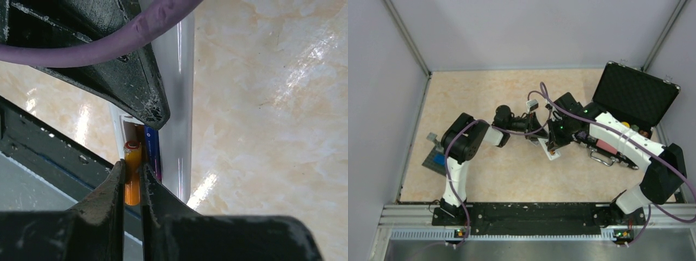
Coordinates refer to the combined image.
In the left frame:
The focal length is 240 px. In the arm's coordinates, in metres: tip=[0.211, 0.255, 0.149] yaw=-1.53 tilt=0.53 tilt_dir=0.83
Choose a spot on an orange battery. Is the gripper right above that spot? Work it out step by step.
Orange battery: pixel (132, 180)
Where the gripper would land: (134, 164)
Offset right in the picture: about 0.004 m
Offset up in the picture: about -0.001 m
Picture right, in the arm's axes = (cos(yaw), sin(yaw)) = (cos(-1.53), sin(-1.53)) = (0.041, -0.999)
Picture up, in the arm's axes = (-sin(yaw), cos(yaw)) = (0.999, 0.041)
Move = offset right * picture right + offset up * picture up = 0.004 * (0.041, -0.999) + (-0.001) * (0.999, 0.041) = (-0.001, -0.004) m
Target = tip + move = (0.211, 0.255) + (-0.001, -0.004) = (0.210, 0.251) m
Length of the move = sqrt((-0.001)^2 + (-0.004)^2) = 0.004 m
Lined up (within 0.02 m)? 0.004 < 0.02, so yes
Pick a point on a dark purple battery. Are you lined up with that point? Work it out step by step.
Dark purple battery: pixel (152, 152)
Where the gripper would land: (134, 164)
Offset right in the picture: about 0.014 m
Offset up in the picture: about 0.015 m
Picture right, in the arm's axes = (cos(yaw), sin(yaw)) = (cos(-1.53), sin(-1.53)) = (0.041, -0.999)
Picture up, in the arm's axes = (-sin(yaw), cos(yaw)) = (0.999, 0.041)
Move = offset right * picture right + offset up * picture up = 0.014 * (0.041, -0.999) + 0.015 * (0.999, 0.041) = (0.016, -0.013) m
Target = tip + move = (0.211, 0.255) + (0.016, -0.013) = (0.227, 0.242) m
Length of the move = sqrt(0.016^2 + (-0.013)^2) = 0.021 m
Lined up (within 0.02 m)? 0.021 >= 0.02, so no
